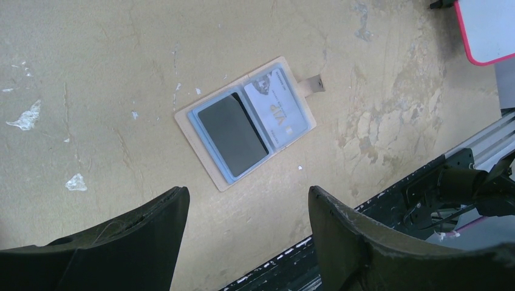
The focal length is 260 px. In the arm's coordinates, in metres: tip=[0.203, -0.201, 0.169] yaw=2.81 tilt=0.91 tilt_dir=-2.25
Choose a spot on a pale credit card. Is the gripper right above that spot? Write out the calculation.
Pale credit card: pixel (271, 96)
Going straight down, the gripper lands at: (195, 170)
Error right in the picture ≈ 0.089 m
Error up in the picture ≈ 0.090 m
Picture right, in the arm's axes = (cos(yaw), sin(yaw)) = (cos(2.81), sin(2.81)) = (-0.946, 0.326)
Picture up, in the arm's axes = (-sin(yaw), cos(yaw)) = (-0.326, -0.946)
Move = error right × picture right + error up × picture up = 0.089 × (-0.946, 0.326) + 0.090 × (-0.326, -0.946) = (-0.114, -0.056) m
Target = tip + move = (0.203, -0.201) + (-0.114, -0.056) = (0.089, -0.257) m
Distance to move = √((-0.114)² + (-0.056)²) = 0.127 m
Lined up (within 0.02 m)? 0.127 ≥ 0.02, so no
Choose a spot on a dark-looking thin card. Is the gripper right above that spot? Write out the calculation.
Dark-looking thin card: pixel (226, 120)
Going straight down, the gripper lands at: (195, 170)
Error right in the picture ≈ 0.032 m
Error up in the picture ≈ 0.058 m
Picture right, in the arm's axes = (cos(yaw), sin(yaw)) = (cos(2.81), sin(2.81)) = (-0.946, 0.326)
Picture up, in the arm's axes = (-sin(yaw), cos(yaw)) = (-0.326, -0.946)
Move = error right × picture right + error up × picture up = 0.032 × (-0.946, 0.326) + 0.058 × (-0.326, -0.946) = (-0.049, -0.044) m
Target = tip + move = (0.203, -0.201) + (-0.049, -0.044) = (0.154, -0.245) m
Distance to move = √((-0.049)² + (-0.044)²) = 0.066 m
Lined up (within 0.02 m)? 0.066 ≥ 0.02, so no
